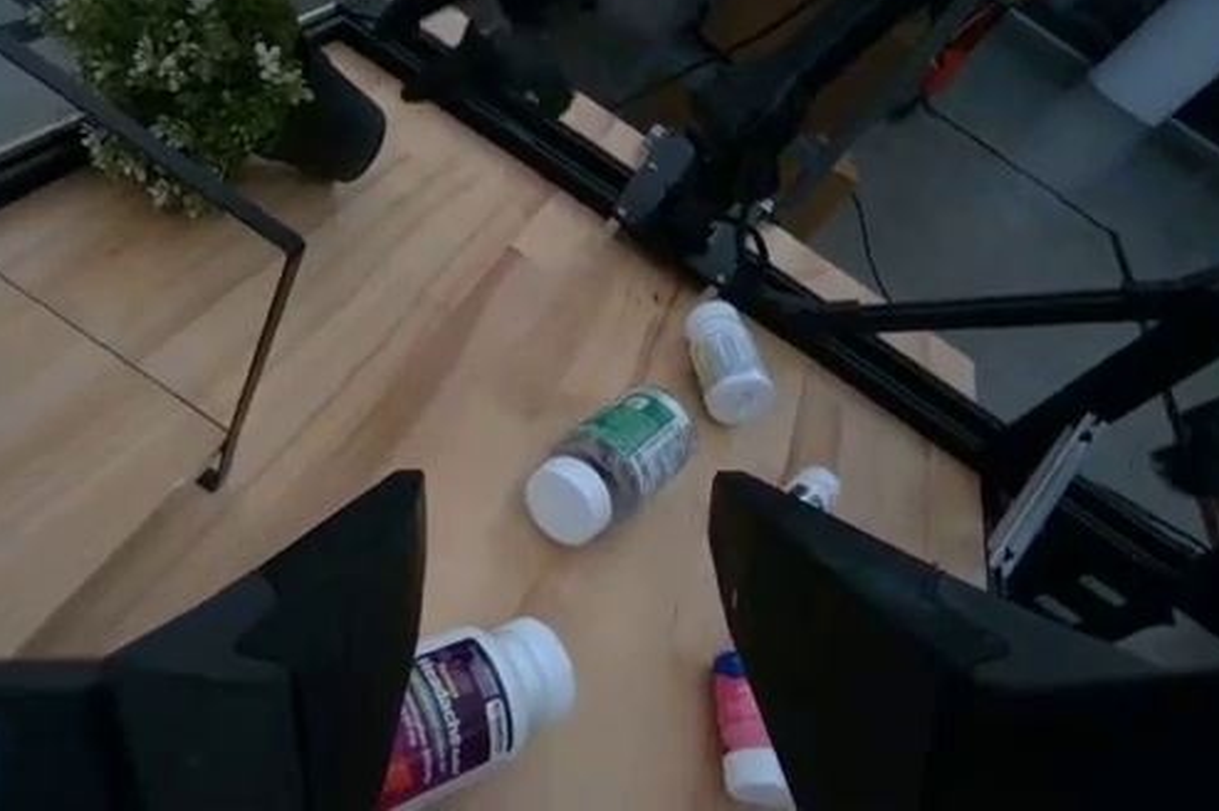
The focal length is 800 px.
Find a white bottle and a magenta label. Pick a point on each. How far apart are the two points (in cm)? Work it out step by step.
White bottle: pixel (728, 362), depth ≈ 60.6 cm
Magenta label: pixel (453, 733), depth ≈ 33.2 cm
Difference in the image plane ≈ 24.8 cm
Depth difference = 60.6 - 33.2 = 27.4 cm
Straight-line distance = √(difference in the image plane² + depth difference²) = √(24.8² + 27.4²) = 37.0 cm
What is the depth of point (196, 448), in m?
0.381
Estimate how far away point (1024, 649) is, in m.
0.061
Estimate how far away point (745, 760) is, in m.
0.419
